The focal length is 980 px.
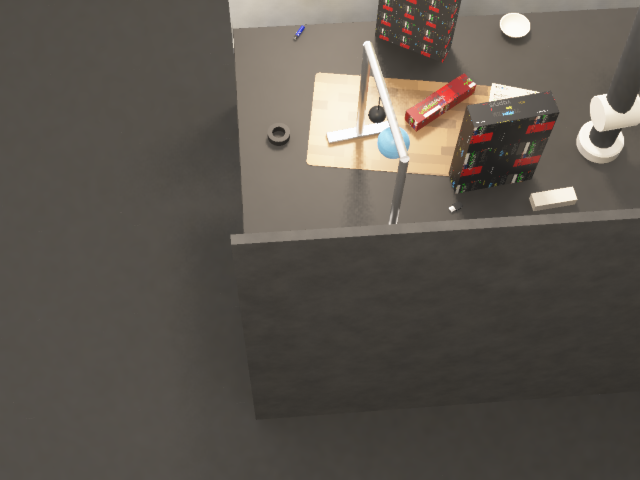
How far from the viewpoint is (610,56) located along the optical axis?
2.52 m

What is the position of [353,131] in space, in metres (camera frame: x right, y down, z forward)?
(0.082, -0.265, 2.386)

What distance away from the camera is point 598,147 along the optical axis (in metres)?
2.35

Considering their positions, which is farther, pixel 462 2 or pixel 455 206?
pixel 462 2

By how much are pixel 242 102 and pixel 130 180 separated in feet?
2.45

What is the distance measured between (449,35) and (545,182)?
0.43 m

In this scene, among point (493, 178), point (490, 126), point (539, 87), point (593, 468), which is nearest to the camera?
point (490, 126)

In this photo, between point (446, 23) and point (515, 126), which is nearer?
point (515, 126)

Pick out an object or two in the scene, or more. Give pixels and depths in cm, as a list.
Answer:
- box (440, 102): 239.9 cm
- ball (389, 143): 200.0 cm

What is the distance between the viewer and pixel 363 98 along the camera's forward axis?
2246 millimetres

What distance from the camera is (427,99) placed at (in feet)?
7.88

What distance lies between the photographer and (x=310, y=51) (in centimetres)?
250.9

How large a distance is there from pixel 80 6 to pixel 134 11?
0.614 feet

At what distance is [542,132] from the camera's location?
2.15 metres

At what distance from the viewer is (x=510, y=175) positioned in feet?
7.56

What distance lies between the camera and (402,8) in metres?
2.40

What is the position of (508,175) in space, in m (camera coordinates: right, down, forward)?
(0.444, -0.152, 2.302)

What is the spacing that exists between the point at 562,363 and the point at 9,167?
69.80 inches
